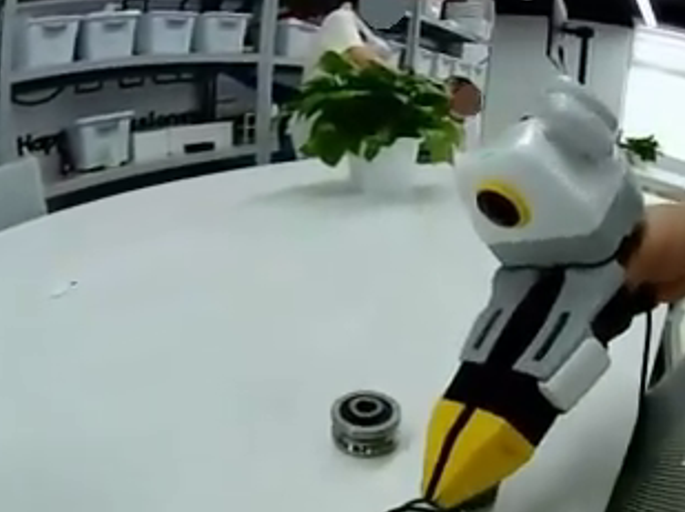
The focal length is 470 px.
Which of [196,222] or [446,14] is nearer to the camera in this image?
[196,222]

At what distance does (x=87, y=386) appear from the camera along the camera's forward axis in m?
0.317

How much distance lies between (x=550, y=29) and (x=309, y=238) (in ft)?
6.009

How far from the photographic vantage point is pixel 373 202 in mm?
920

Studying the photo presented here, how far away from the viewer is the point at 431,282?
51.0 cm

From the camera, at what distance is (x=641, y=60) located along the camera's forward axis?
4.464m

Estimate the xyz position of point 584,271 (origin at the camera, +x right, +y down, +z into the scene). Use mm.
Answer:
(108, 3, 193)

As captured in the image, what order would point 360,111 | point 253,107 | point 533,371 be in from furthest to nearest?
1. point 253,107
2. point 360,111
3. point 533,371

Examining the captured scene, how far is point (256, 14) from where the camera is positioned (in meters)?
2.635

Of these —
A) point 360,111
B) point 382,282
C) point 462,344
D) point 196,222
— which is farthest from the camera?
point 360,111

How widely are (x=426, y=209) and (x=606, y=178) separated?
0.689 meters

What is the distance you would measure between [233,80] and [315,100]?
223.9cm

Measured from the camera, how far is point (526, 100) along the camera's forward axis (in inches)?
205.12

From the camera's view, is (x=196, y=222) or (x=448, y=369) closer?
(x=448, y=369)

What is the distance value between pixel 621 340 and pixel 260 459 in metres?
0.351

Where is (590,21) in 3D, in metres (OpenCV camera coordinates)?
(2.793, -3.117, 4.727)

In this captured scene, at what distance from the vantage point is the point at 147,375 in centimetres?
33.1

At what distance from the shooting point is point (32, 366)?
0.346 metres

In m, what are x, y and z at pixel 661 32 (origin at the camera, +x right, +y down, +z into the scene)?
(3.508, -2.980, 4.230)

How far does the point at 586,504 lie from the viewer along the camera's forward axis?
0.667ft

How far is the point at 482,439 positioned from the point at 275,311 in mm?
287

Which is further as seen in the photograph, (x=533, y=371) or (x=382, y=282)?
(x=382, y=282)

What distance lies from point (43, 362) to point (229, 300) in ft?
0.641
